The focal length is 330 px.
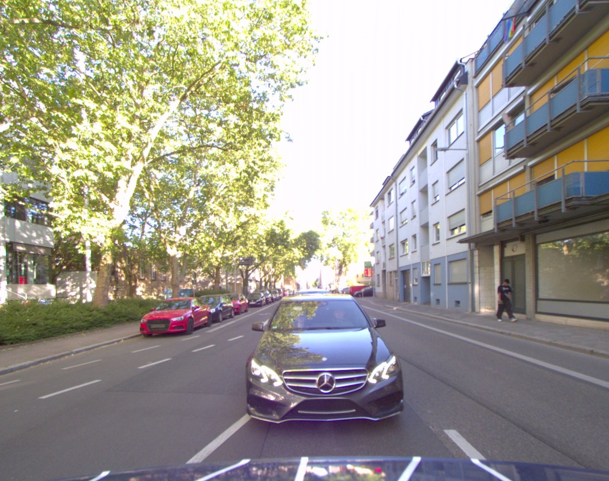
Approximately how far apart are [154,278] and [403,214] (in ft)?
128

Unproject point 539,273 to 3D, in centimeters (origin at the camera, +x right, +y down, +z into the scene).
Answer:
(898, 129, 1259)

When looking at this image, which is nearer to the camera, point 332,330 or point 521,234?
point 332,330

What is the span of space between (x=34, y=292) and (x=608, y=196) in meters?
34.0

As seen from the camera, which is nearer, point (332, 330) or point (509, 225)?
point (332, 330)

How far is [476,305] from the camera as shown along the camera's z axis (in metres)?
16.8

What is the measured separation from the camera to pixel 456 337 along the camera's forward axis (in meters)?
10.5

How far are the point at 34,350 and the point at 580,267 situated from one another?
62.9ft

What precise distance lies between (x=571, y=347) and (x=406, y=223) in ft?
73.3

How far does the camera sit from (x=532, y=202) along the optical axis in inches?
435

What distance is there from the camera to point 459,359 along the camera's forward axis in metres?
7.31

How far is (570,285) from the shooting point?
41.4 feet

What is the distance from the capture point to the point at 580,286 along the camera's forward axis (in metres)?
12.6

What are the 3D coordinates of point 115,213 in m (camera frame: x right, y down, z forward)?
(-8.55, -1.13, 15.43)

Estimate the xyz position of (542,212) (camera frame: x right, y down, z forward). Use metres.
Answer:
(7.46, -0.81, 10.58)

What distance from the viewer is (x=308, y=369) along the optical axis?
3402 millimetres

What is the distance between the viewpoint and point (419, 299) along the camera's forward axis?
2597cm

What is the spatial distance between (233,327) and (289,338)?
33.9 feet

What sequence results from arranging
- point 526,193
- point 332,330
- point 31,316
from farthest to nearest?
point 526,193, point 31,316, point 332,330

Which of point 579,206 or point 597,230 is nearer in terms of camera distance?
point 579,206

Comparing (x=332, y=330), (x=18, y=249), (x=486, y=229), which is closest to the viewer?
(x=332, y=330)

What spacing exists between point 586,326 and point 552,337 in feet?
5.63

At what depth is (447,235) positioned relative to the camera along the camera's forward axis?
20970 mm
